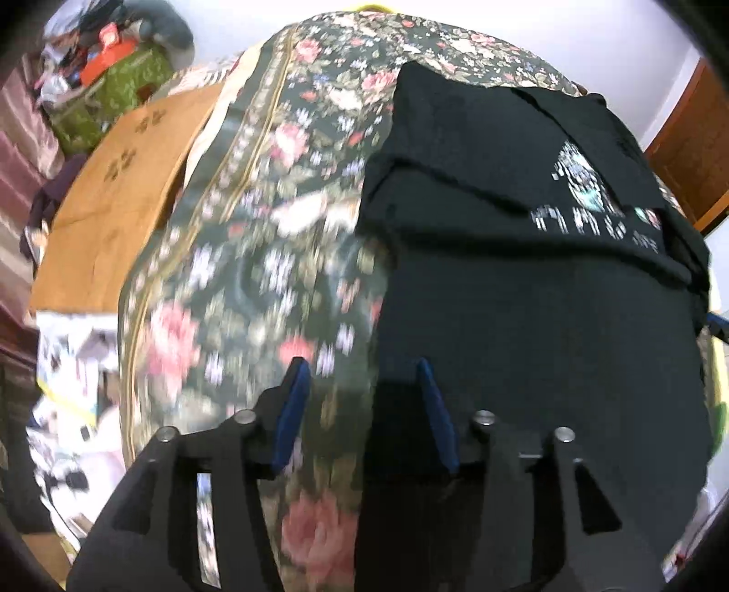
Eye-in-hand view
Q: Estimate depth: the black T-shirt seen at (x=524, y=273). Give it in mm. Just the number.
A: 137
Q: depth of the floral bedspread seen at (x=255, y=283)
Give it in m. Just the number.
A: 0.182
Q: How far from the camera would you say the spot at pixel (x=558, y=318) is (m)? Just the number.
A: 0.122
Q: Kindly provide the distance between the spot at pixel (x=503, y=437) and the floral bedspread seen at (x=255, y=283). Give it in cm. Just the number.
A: 17.1
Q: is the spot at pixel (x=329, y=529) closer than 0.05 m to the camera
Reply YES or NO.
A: NO
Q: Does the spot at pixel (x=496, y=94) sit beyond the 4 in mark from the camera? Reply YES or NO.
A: YES
